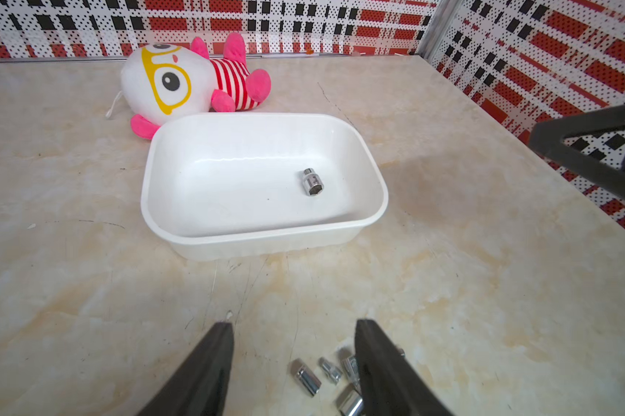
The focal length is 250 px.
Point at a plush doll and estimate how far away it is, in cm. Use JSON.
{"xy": [177, 83], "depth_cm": 31.8}
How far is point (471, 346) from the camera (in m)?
0.26
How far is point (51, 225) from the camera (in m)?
0.26
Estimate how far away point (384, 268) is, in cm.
29.1
